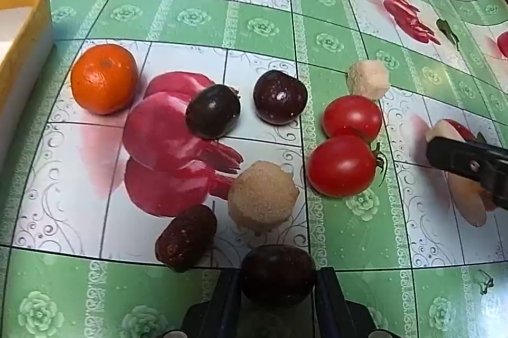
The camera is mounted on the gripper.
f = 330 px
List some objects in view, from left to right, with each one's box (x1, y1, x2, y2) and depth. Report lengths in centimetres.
brown dried date: [155, 205, 217, 272], 11.9 cm
red cherry tomato: [307, 134, 383, 198], 14.9 cm
red cherry tomato: [322, 94, 383, 143], 16.5 cm
beige cube: [346, 60, 390, 100], 18.7 cm

